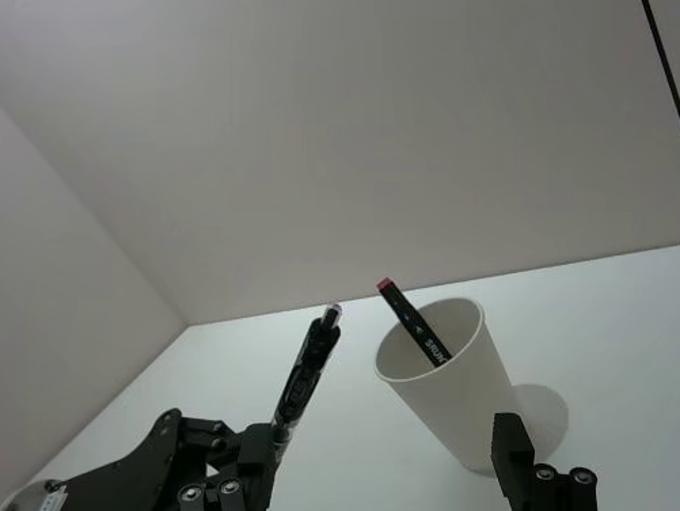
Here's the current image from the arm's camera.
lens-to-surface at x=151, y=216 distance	36 inches
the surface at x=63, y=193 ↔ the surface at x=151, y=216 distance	7 inches
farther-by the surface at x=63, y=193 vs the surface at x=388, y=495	20 inches
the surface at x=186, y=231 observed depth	35 inches
